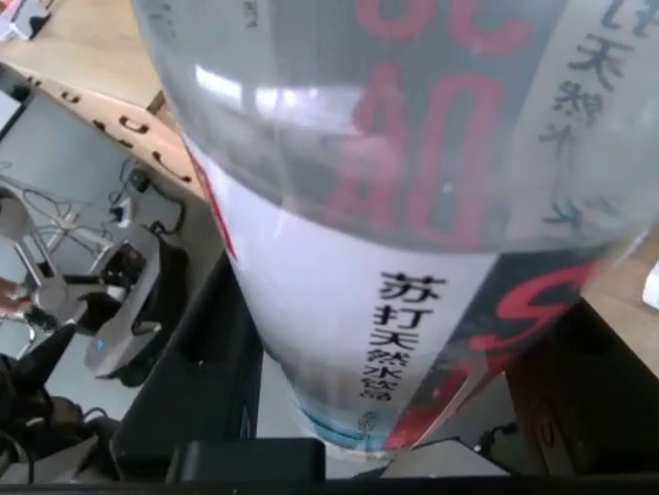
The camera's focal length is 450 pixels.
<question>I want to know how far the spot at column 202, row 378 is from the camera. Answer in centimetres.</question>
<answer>Roughly 8.0 centimetres</answer>
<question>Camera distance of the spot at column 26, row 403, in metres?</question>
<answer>Roughly 0.502 metres</answer>
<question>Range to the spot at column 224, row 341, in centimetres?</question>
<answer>Roughly 8.8 centimetres</answer>
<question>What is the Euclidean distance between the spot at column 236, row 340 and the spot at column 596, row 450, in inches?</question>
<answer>Roughly 2.5 inches</answer>
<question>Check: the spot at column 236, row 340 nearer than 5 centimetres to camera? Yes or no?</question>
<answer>No</answer>
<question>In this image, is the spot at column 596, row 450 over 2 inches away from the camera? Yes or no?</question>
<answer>Yes</answer>
